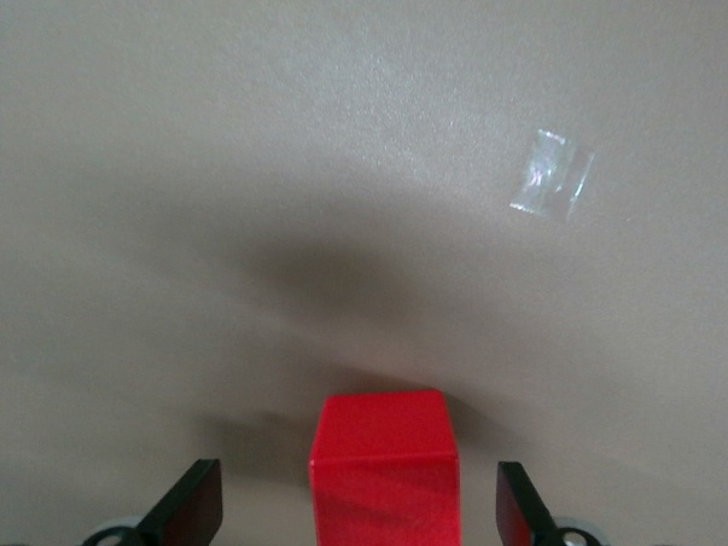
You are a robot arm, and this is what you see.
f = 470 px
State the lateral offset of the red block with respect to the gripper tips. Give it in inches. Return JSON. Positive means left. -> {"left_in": -0.3}
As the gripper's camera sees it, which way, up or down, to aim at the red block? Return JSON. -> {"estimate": "up"}
